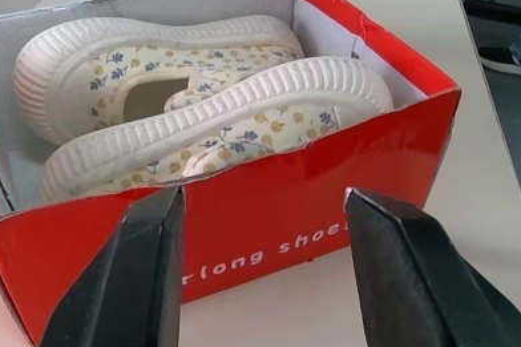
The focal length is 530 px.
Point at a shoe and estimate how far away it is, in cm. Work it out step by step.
Position in the image: (89, 75)
Opposite edges: (17, 97), (275, 18)
Span in pixels = √((275 - 17)² + (97 - 18)²) = 270 px
Physical span ≈ 13.8 cm
Distance from the camera = focal length × physical span / span in pixels = 530 × 13.8 / 270 = 27.1 cm
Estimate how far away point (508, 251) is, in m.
0.239
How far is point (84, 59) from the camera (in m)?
0.248
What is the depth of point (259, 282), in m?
0.226
